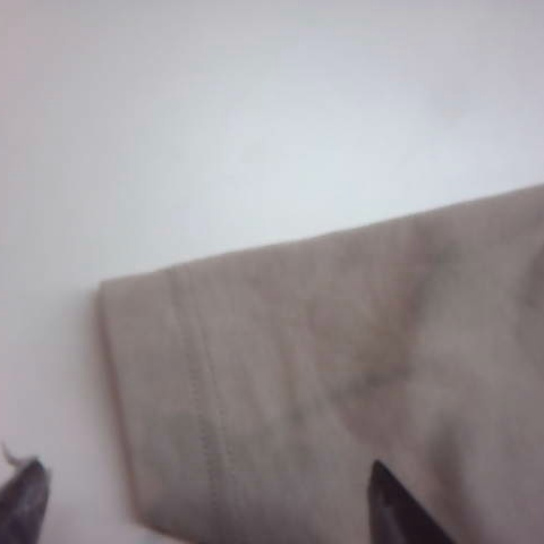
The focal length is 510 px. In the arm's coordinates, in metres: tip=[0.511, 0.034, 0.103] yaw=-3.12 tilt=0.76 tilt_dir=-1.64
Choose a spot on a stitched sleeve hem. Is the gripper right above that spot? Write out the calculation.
Stitched sleeve hem: pixel (204, 418)
Where the gripper would land: (202, 450)
Offset right in the picture ≈ 0.000 m
Offset up in the picture ≈ 0.009 m
Picture right, in the arm's axes = (cos(yaw), sin(yaw)) = (cos(-3.12), sin(-3.12)) = (-1.000, -0.022)
Picture up, in the arm's axes = (-sin(yaw), cos(yaw)) = (0.022, -1.000)
Move = offset right × picture right + offset up × picture up = 0.000 × (-1.000, -0.022) + 0.009 × (0.022, -1.000) = (0.000, -0.009) m
New position = tip + move = (0.511, 0.034) + (0.000, -0.009) = (0.511, 0.025) m
Length of the move = √(0.000² + (-0.009)²) = 0.009 m
Lined up (within 0.02 m)? 0.009 < 0.02, so yes
